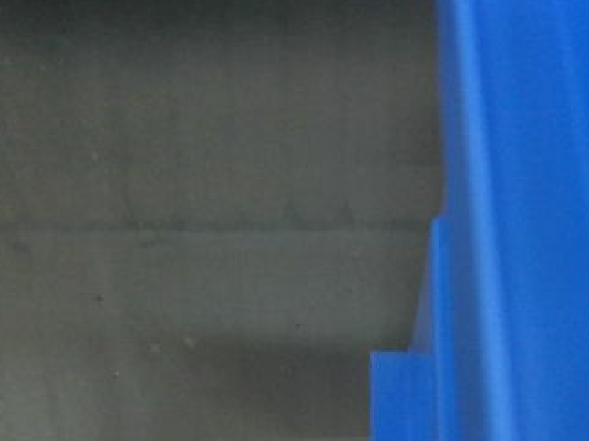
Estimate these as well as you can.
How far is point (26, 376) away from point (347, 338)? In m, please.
0.13 m

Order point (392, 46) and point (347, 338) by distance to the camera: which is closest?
point (392, 46)

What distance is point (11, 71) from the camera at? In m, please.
0.30 m

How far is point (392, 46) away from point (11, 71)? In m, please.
0.13 m

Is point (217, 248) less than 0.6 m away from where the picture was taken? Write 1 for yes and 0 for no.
1

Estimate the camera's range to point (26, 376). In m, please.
0.36 m

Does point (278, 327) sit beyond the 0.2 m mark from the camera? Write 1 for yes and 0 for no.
1

